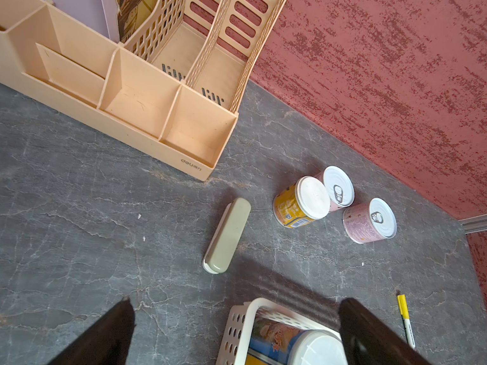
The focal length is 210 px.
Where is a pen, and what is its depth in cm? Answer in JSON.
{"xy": [402, 304], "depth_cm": 43.0}
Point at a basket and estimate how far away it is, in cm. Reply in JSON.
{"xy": [267, 305], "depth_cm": 23.2}
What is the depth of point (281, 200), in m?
0.37
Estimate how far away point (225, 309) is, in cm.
29.3
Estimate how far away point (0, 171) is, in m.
0.24
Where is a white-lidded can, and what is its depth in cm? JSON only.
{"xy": [368, 219], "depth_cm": 40.3}
